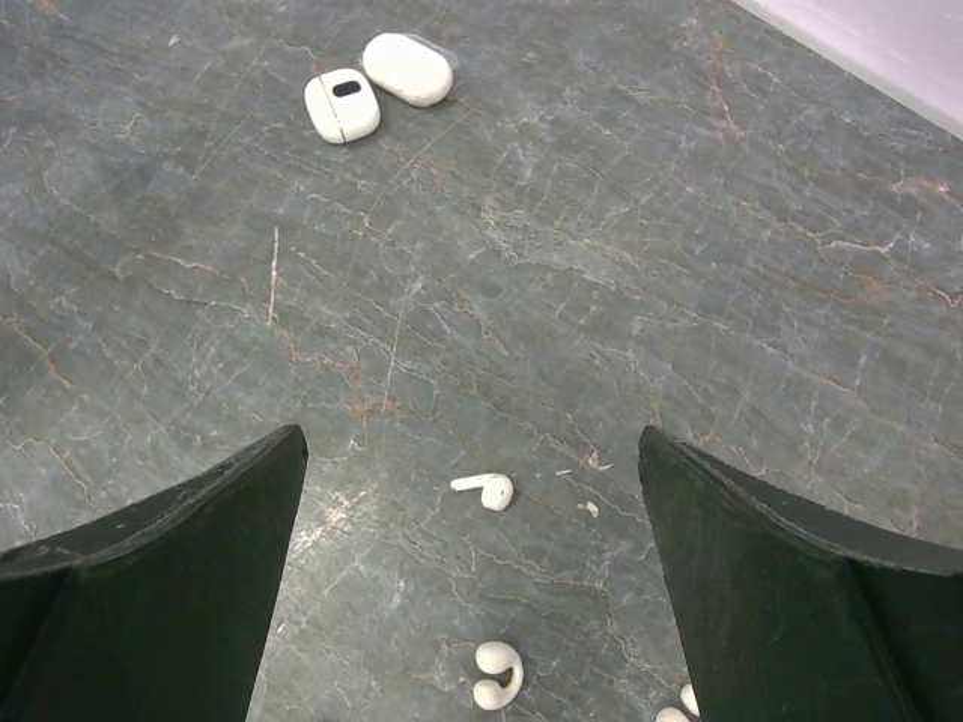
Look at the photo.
Lining my fingers up with the hook-shaped earbud @ (494, 698) takes a sideways move of 0.9 cm right.
